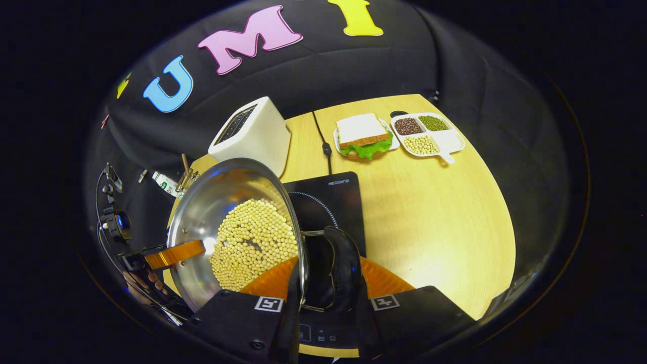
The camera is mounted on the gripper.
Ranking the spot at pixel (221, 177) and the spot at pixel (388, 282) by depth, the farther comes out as the spot at pixel (221, 177).
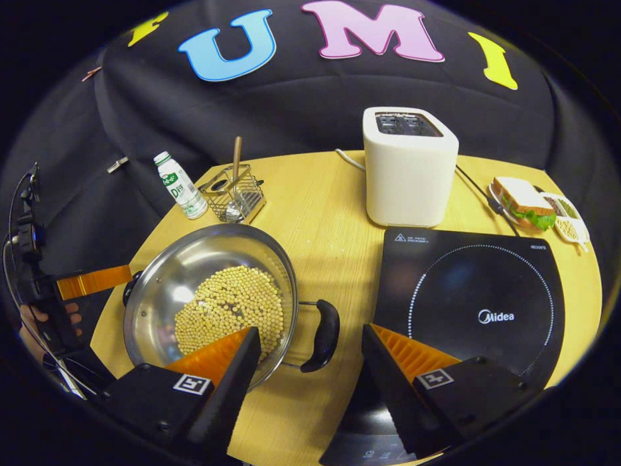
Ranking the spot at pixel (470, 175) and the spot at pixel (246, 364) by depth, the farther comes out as the spot at pixel (470, 175).
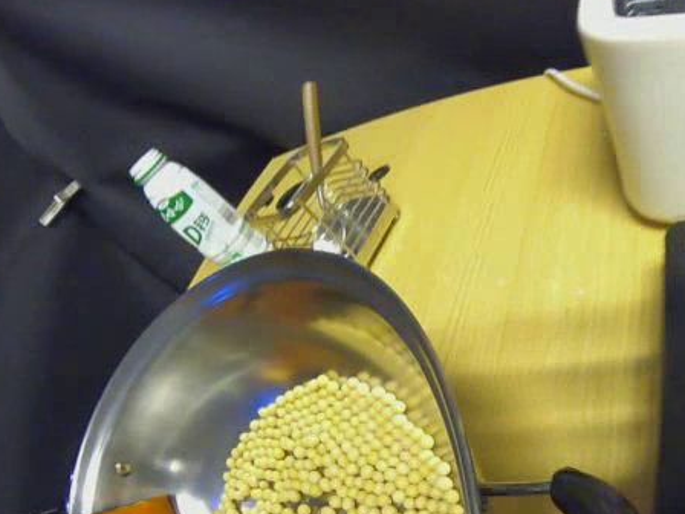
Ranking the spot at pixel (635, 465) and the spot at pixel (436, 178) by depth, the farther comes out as the spot at pixel (436, 178).
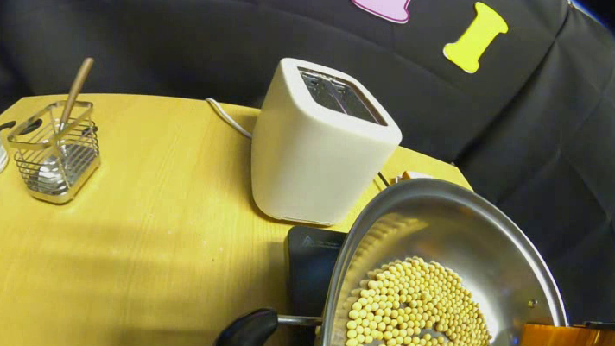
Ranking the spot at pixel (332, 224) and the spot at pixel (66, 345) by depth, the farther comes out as the spot at pixel (332, 224).
